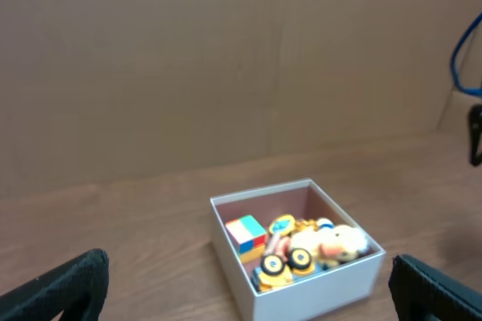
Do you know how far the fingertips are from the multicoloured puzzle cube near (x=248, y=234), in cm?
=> approx. 37.4 cm
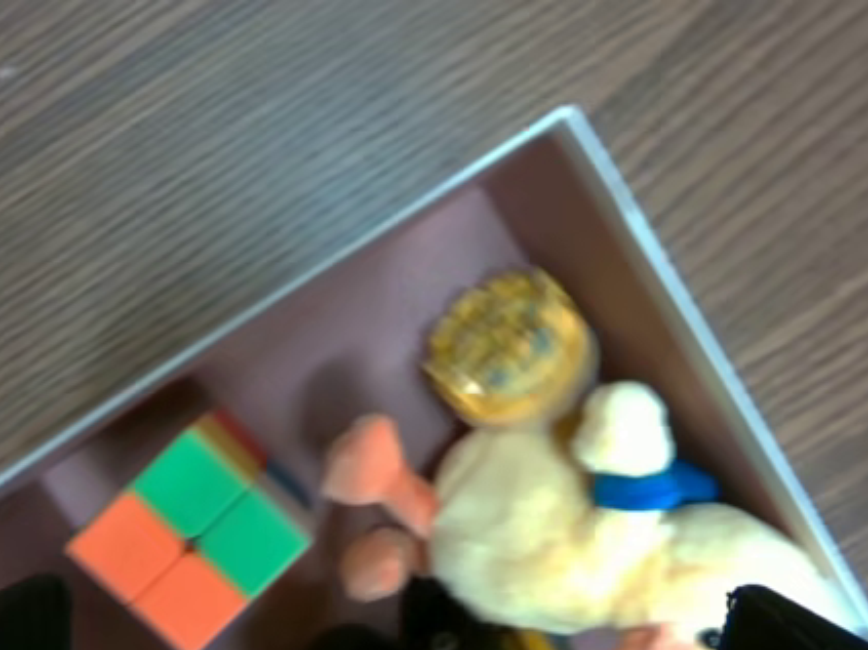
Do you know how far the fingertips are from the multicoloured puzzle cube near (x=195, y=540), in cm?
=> approx. 11.1 cm
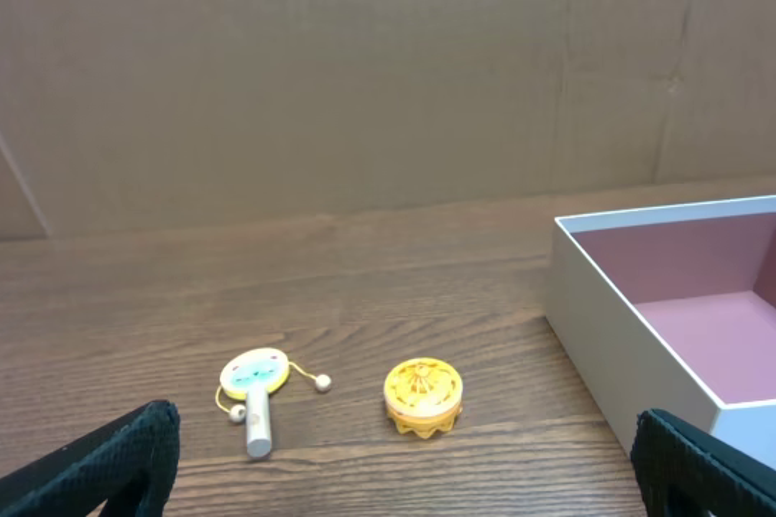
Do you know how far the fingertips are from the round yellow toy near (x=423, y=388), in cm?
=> approx. 21.5 cm
